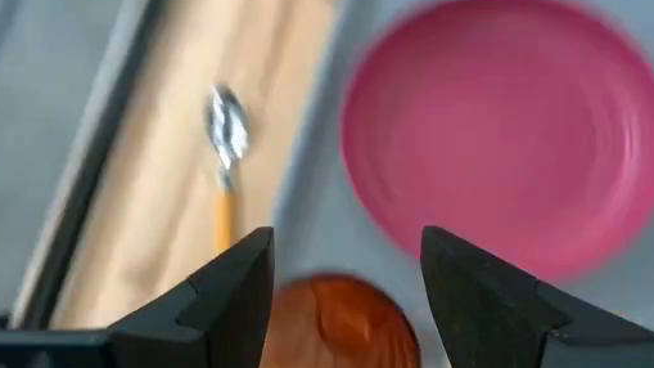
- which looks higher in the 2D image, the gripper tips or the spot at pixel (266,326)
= the gripper tips
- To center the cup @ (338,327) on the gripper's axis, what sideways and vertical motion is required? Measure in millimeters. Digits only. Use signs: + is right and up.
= [9, -186]
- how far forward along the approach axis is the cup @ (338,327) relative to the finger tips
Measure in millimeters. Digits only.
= 189
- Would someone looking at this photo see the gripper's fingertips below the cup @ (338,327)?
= no
